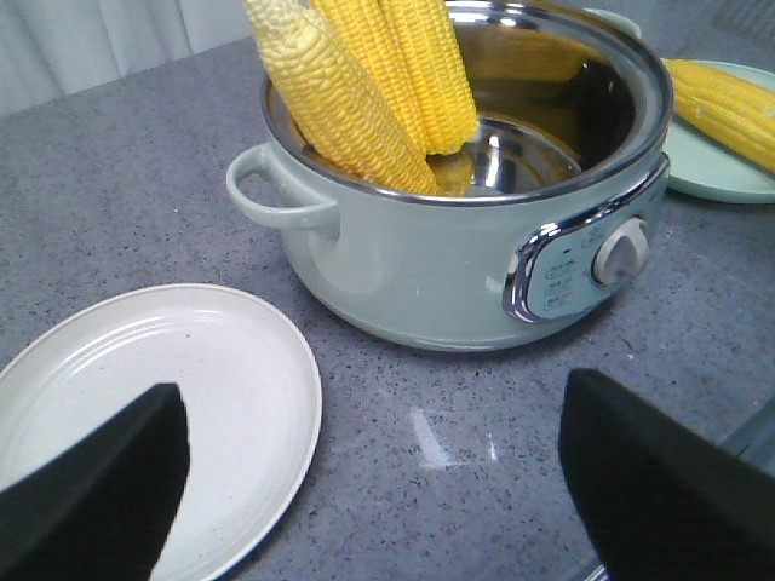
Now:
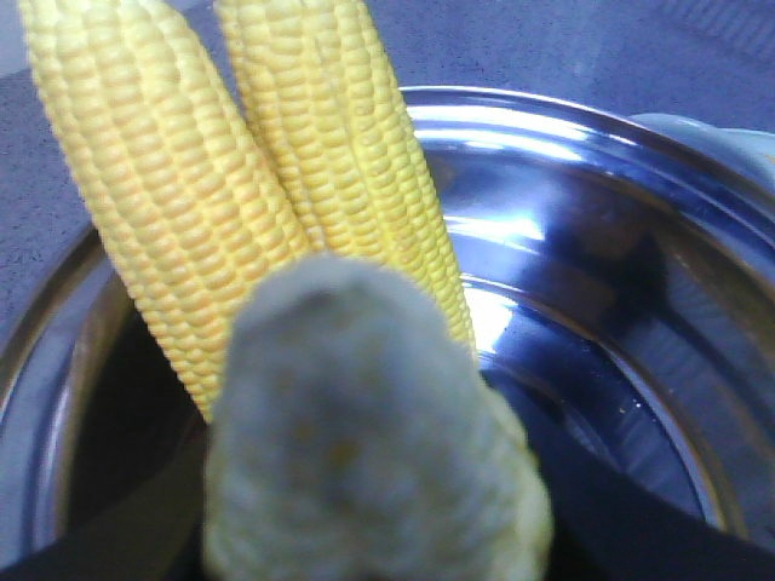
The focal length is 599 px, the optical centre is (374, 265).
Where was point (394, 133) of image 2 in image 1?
[434, 10]
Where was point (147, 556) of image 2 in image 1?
on the gripper
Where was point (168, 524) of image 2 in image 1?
on the gripper
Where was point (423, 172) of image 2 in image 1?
[451, 35]
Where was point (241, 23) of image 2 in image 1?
out of view
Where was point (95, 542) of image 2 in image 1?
on the gripper
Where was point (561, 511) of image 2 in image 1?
on the gripper
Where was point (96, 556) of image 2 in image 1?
on the gripper
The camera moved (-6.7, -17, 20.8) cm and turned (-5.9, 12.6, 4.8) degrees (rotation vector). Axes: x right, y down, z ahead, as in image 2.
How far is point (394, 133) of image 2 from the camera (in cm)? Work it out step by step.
Match in image 1: (434, 10)
Lens distortion: small
Without the rotation = (434, 10) rotated by (5.9, -12.6, -4.8) degrees = (276, -67)
Disparity in y = -67 − 133 = -200 px
Pixels from centre = -67 − 265 = -332 px
Depth = (focal length × move down − pixels from centre × move ahead) / disparity = (599 × (-17) − (-332) × 20.8) / (-200) = (-10183 − (-6905.6)) / (-200) = -3277.4 / (-200) = 16.4 cm
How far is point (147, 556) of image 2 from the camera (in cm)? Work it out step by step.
Match in image 1: it moves with the camera, so can't triangulate
Depth ≈ 6.3 cm
